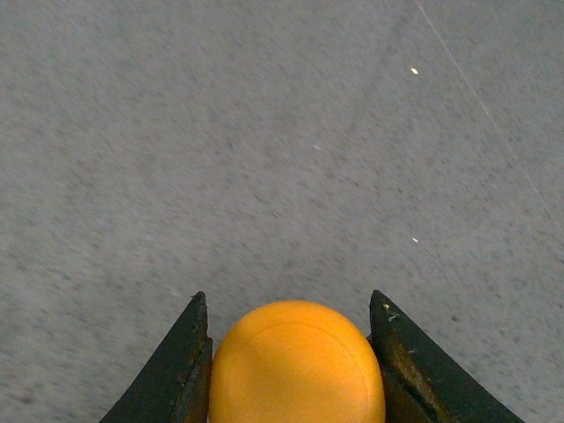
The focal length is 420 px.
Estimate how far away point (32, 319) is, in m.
0.221
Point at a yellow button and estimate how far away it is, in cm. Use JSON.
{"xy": [296, 391], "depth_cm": 7.7}
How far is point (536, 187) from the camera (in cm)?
30.9
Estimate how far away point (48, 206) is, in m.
0.259
